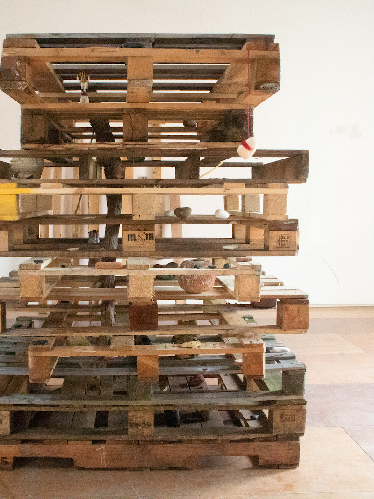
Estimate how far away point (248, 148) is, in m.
2.465
